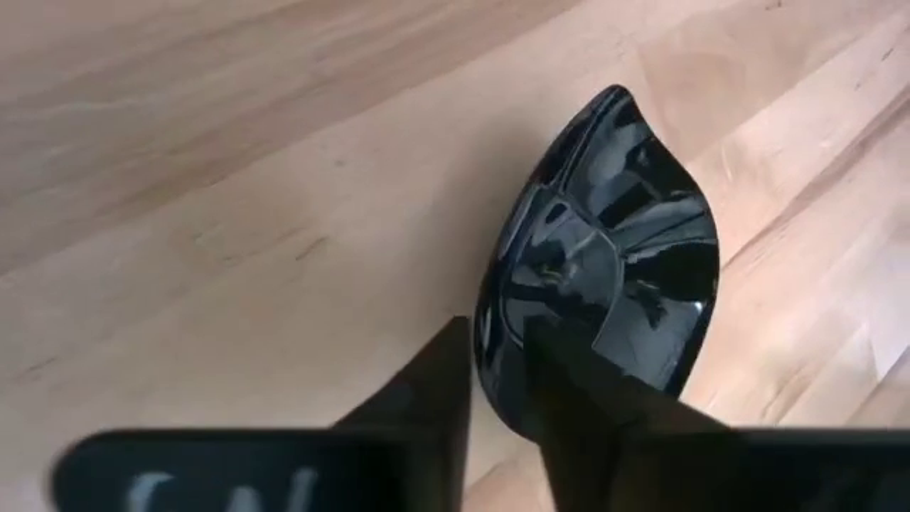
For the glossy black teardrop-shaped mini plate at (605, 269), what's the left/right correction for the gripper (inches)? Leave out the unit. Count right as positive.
+1.1
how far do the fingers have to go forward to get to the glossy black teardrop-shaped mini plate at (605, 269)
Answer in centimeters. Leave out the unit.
1.3
